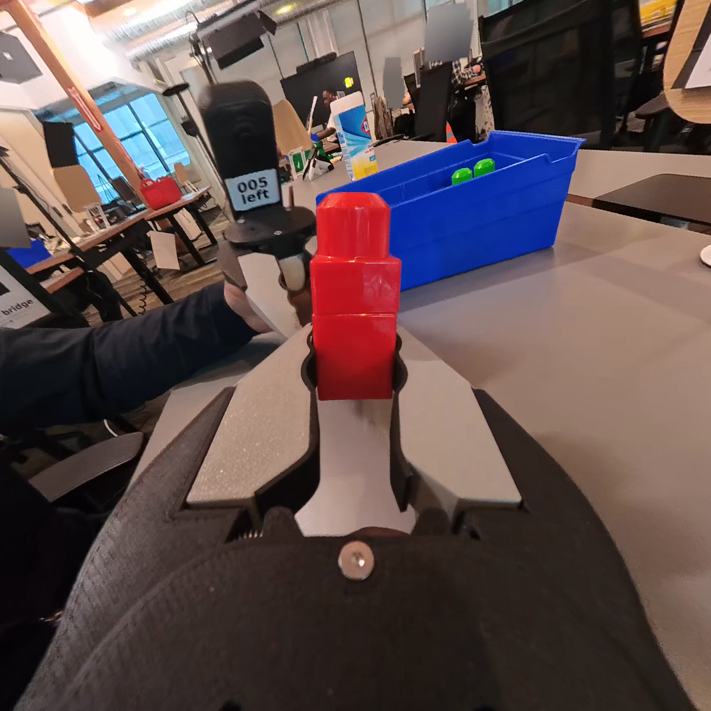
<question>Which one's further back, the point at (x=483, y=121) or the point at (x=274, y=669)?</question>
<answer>the point at (x=483, y=121)</answer>
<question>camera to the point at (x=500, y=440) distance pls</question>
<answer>7.6 cm</answer>
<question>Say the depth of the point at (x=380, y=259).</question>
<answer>10.2 cm</answer>
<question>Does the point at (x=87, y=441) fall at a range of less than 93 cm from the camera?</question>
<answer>nope</answer>
